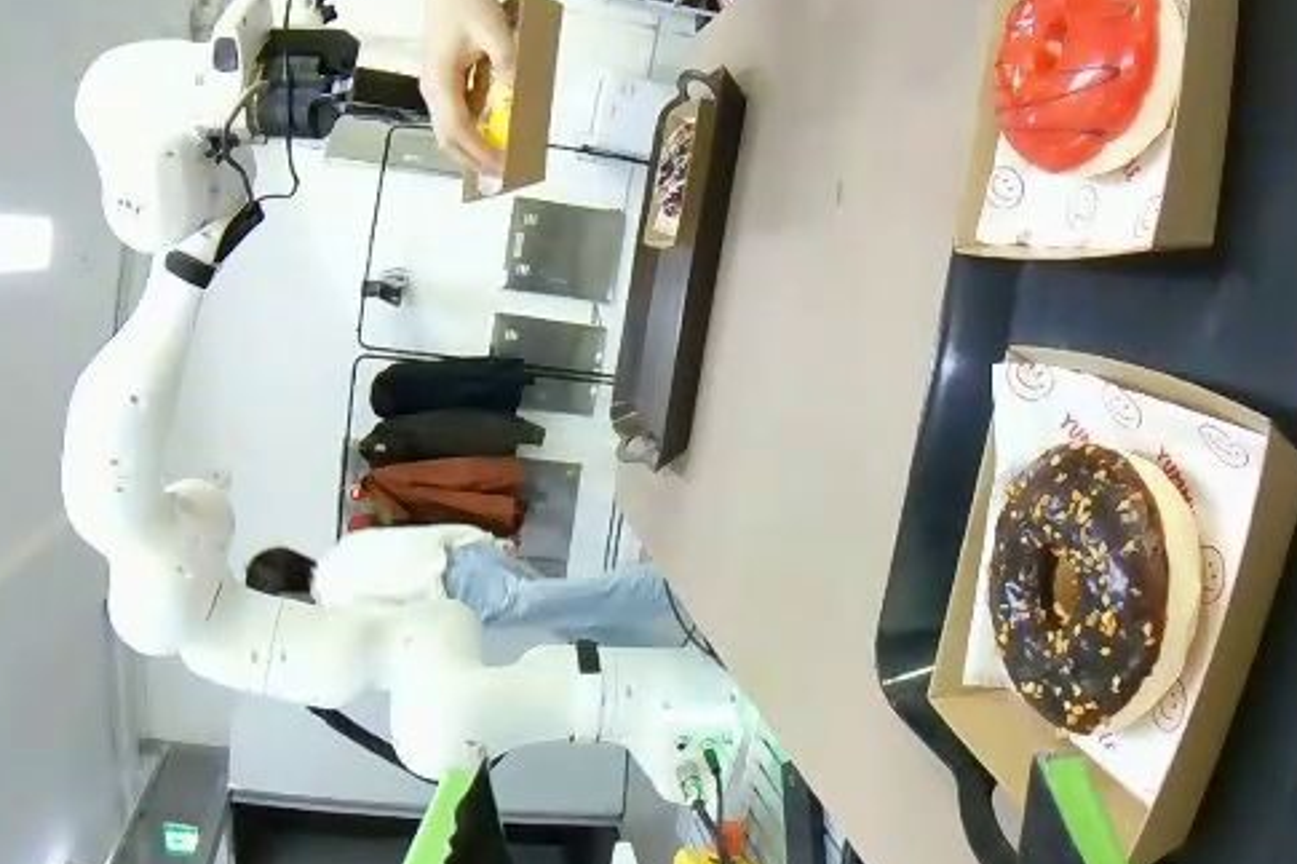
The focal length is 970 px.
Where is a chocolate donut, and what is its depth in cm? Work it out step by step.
Location: (1092, 589)
Endpoints: (1093, 445), (1093, 731)
Span in pixels = 731 - 445 = 286 px
Actual span ≈ 9.1 cm
Depth = focal length · actual span / span in pixels = 970 · 9.1 / 286 = 30.9 cm
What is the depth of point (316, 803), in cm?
411.0
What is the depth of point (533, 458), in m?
4.28
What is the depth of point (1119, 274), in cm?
33.4
